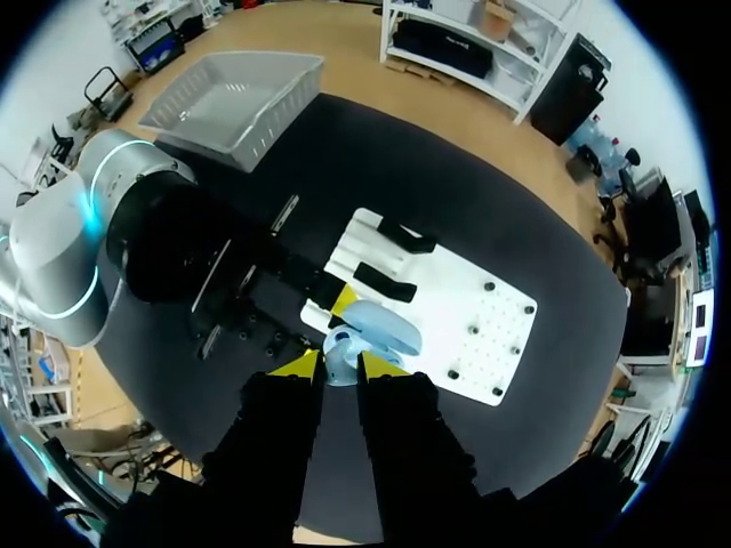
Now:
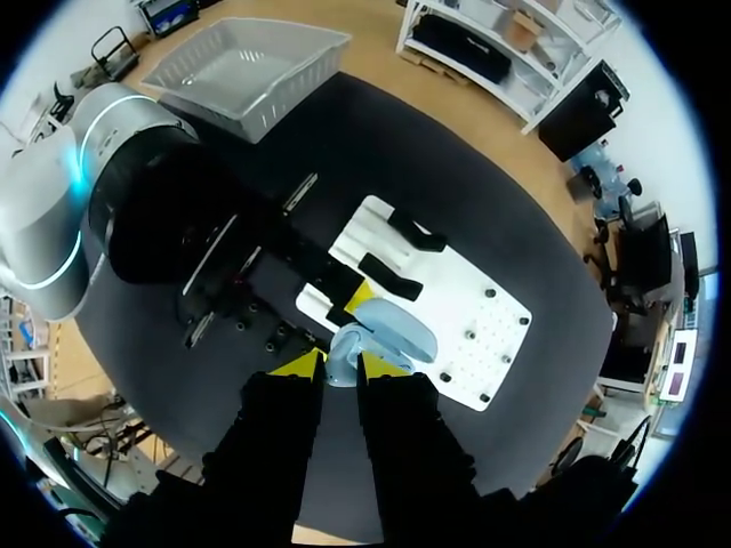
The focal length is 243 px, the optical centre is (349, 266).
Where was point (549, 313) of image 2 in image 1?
[556, 299]
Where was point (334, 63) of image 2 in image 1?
[314, 86]
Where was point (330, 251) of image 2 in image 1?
[327, 265]
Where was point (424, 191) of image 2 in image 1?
[411, 196]
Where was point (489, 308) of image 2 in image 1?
[490, 302]
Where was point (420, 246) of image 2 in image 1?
[412, 249]
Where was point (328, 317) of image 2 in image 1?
[330, 326]
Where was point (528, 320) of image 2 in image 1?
[533, 308]
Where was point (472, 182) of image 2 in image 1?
[459, 180]
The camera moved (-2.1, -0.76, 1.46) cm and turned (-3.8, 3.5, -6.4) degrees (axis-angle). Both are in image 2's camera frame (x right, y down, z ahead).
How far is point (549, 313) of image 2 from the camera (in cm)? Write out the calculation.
In image 1: (556, 299)
Lens distortion: too large to triangulate
Depth ~ 28.7 cm
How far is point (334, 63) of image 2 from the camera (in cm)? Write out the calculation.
In image 1: (314, 86)
Lens distortion: too large to triangulate
Depth ~ 28.8 cm
